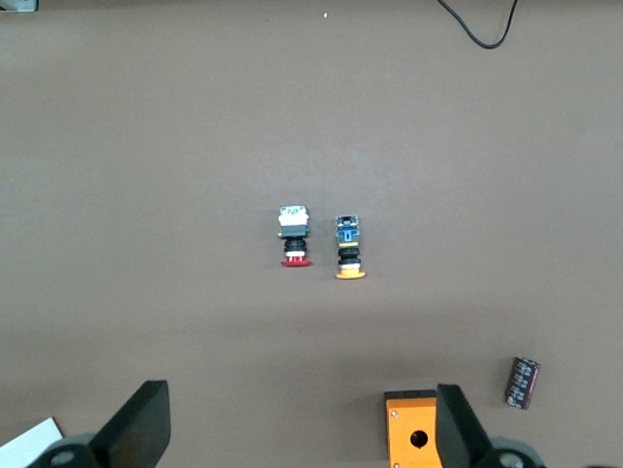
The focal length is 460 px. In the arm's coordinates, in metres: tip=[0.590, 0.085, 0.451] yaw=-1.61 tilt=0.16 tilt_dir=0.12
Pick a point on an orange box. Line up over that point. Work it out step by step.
Orange box: at (410, 409)
Going straight down, the gripper lands at: (335, 287)
Error right in the picture ≈ 0.091 m
Error up in the picture ≈ -0.146 m
Picture right, in the arm's axes = (cos(yaw), sin(yaw)) = (cos(-1.61), sin(-1.61)) = (-0.039, -0.999)
Picture up, in the arm's axes = (-sin(yaw), cos(yaw)) = (0.999, -0.039)
Move = error right × picture right + error up × picture up = 0.091 × (-0.039, -0.999) + (-0.146) × (0.999, -0.039) = (-0.149, -0.085) m
Goal = tip + move = (0.590, 0.085) + (-0.149, -0.085) = (0.441, 0.000) m
Length of the move = √((-0.149)² + (-0.085)²) = 0.172 m
Lined up already (within 0.02 m)? 0.172 ≥ 0.02, so no
